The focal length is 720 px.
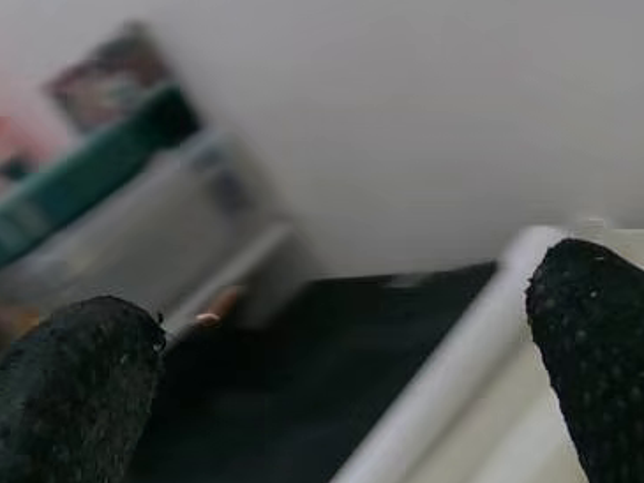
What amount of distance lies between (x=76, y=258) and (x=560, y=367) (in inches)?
24.66

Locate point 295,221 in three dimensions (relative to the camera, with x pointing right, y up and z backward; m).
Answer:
(-0.031, 0.022, -0.810)

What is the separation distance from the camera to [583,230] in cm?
56.1

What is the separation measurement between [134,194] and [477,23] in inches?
14.11

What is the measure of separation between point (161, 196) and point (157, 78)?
0.530 feet

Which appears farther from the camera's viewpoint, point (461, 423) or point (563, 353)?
point (461, 423)

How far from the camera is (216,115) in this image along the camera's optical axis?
30.95 inches

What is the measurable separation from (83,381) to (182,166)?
2.216 feet

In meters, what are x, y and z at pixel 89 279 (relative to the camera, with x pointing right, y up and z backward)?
(-0.221, -0.036, -0.671)

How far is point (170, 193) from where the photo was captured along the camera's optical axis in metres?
0.72

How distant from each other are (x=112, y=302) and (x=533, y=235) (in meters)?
0.47

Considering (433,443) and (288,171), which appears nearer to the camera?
(433,443)

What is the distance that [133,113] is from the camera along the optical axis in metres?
0.76

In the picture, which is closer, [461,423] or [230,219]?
[461,423]

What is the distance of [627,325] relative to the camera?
79mm

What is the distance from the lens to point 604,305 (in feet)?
0.28

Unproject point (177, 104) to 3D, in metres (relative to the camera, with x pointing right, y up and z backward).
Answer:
(-0.160, 0.150, -0.791)

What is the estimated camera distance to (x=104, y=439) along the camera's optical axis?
0.08 meters

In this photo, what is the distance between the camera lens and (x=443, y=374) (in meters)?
0.46

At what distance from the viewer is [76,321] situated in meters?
0.08

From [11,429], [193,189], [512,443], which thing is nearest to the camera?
[11,429]

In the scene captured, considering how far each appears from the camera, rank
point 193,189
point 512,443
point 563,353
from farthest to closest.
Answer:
point 193,189
point 512,443
point 563,353

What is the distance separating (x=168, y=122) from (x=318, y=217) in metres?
0.19
